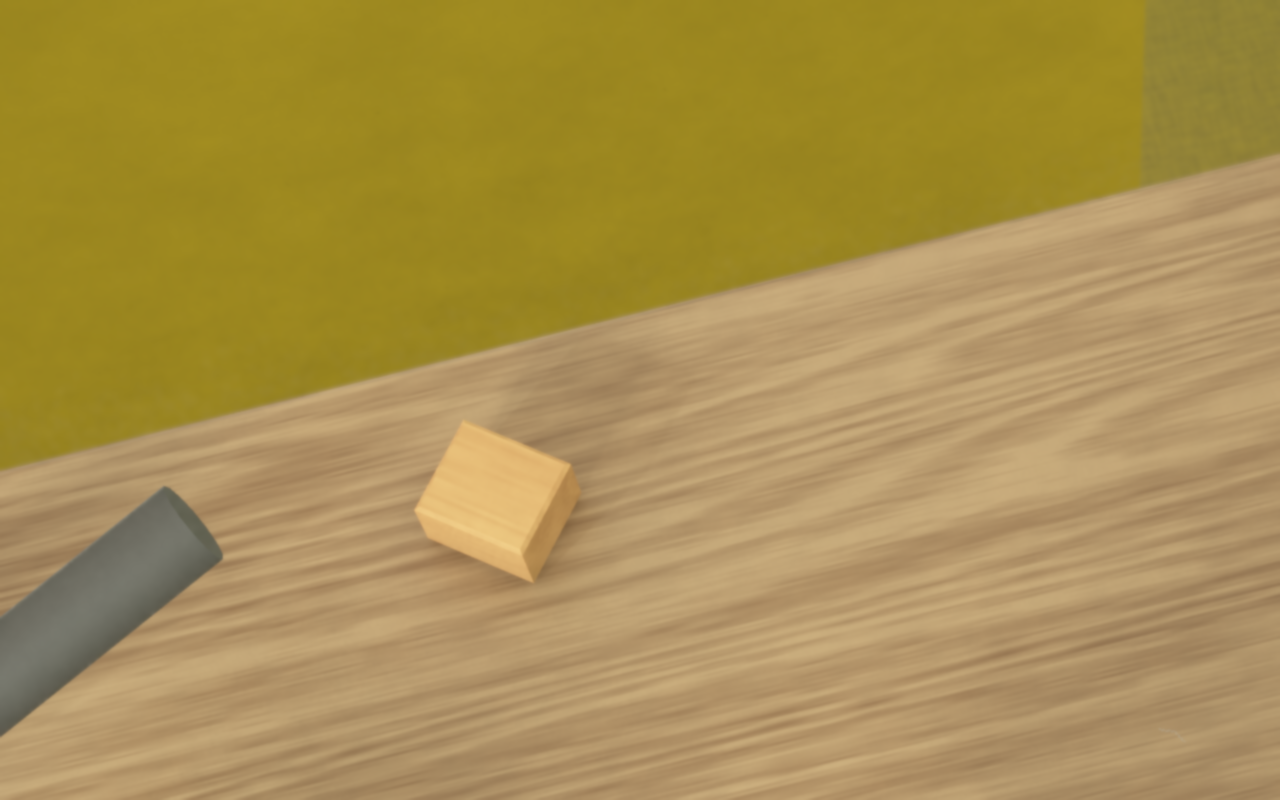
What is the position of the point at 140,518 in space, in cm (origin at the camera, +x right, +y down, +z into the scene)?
(-11.5, 2.7, 76.9)

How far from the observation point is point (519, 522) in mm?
815

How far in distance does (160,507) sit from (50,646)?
41 millimetres

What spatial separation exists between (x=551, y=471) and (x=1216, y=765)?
17.5 cm

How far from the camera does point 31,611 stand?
2.524ft

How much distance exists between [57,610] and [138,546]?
0.078 feet

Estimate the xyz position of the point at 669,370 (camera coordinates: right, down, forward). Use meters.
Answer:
(0.008, -0.008, 0.849)

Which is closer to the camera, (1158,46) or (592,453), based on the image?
(592,453)

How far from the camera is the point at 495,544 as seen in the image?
2.671 ft

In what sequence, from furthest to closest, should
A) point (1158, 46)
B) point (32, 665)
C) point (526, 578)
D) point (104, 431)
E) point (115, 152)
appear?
point (1158, 46) → point (104, 431) → point (115, 152) → point (526, 578) → point (32, 665)

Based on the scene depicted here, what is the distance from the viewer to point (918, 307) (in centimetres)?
84.8

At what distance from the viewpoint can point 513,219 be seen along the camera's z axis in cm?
148.5

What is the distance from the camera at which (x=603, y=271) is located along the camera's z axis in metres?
1.547

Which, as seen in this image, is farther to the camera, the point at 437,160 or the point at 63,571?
the point at 437,160

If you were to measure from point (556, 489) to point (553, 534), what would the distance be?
1.6cm

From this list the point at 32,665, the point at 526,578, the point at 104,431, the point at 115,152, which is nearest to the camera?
the point at 32,665

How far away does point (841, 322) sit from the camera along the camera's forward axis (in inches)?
33.42

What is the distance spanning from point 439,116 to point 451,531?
1.937 ft

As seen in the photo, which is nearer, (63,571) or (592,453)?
(63,571)

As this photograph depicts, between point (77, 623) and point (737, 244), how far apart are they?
0.813 meters

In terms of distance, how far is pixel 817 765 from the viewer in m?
0.802

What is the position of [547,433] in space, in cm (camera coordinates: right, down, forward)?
(-2.3, 0.9, 84.6)

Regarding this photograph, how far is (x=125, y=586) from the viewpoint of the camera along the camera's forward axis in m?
0.766
